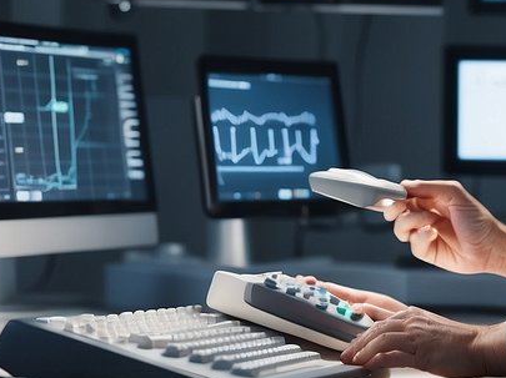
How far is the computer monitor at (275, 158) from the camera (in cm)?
231.6
